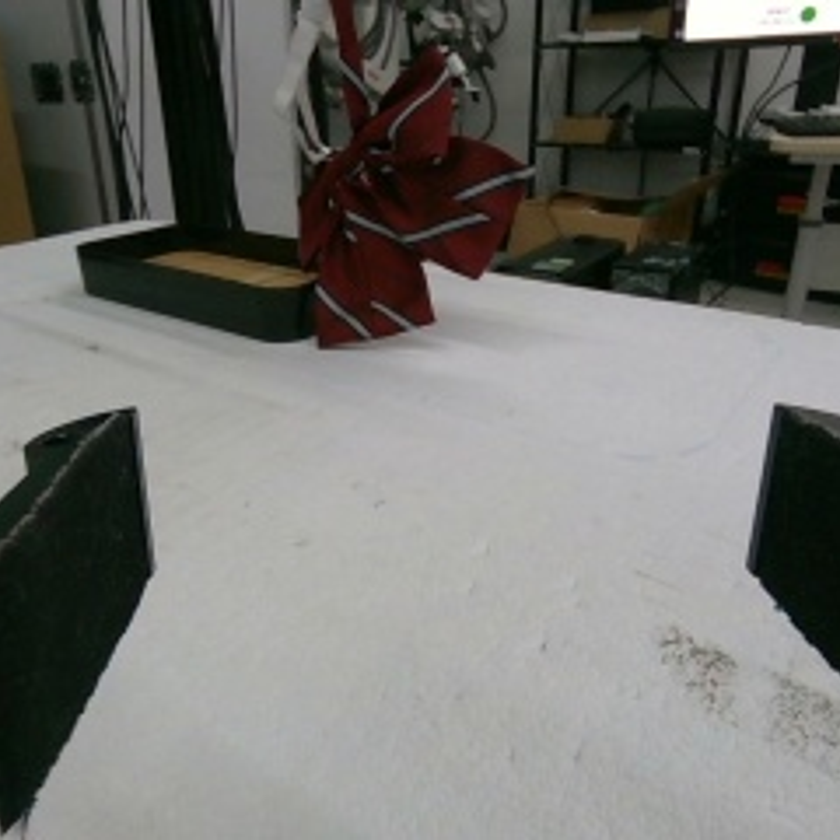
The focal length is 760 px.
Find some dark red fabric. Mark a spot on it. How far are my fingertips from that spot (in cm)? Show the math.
Where the fingertips would meet: at (431, 477), depth ≈ 11.2 cm
Dark red fabric: at (414, 194), depth ≈ 37.6 cm
Forward = object depth - fingertip depth = 37.6 - 11.2 = 26.4 cm
Right of the fingertips ≈ 1.3 cm
Down from the fingertips ≈ -12.1 cm
Total distance = sqrt(forward^2 + right^2 + down^2) = sqrt(26.4^2 + 1.3^2 + (-12.1)^2) = 29.1 cm
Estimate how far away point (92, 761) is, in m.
0.166
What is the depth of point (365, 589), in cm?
21.8
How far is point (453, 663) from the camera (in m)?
0.191
